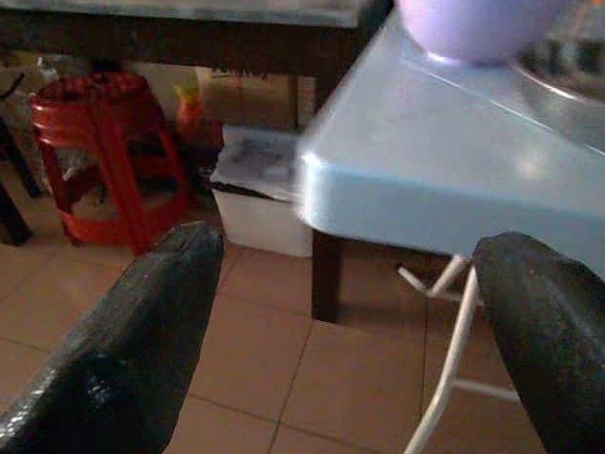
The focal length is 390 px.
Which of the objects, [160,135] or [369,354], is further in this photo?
[160,135]

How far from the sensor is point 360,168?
7.89 inches

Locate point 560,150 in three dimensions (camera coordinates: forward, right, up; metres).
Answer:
(0.219, 0.145, 0.043)

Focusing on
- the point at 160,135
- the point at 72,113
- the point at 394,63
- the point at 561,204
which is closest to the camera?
the point at 561,204

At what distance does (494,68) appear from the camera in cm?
32.2

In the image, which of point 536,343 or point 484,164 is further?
point 484,164

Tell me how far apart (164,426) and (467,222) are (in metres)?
0.164

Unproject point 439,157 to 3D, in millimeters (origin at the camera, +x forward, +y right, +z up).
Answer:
(211, 74, 38)

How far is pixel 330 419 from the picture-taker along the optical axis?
0.841 metres

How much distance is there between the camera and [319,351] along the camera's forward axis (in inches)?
37.37

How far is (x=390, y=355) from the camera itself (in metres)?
0.937

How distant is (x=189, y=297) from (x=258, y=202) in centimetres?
99.8

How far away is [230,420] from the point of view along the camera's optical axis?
84.2 cm

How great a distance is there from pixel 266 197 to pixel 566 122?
2.789 feet

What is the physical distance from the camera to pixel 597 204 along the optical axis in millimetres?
181

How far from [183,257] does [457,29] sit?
12.48 inches

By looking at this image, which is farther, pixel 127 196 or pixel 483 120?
pixel 127 196

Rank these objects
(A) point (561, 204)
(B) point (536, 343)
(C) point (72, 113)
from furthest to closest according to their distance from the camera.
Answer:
(C) point (72, 113), (A) point (561, 204), (B) point (536, 343)

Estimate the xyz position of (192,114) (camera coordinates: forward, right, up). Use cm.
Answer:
(129.3, -36.2, 36.9)

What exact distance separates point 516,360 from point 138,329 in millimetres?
73

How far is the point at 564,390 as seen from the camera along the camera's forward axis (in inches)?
2.62

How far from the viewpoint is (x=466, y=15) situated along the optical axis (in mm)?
296

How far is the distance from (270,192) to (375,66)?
0.720m
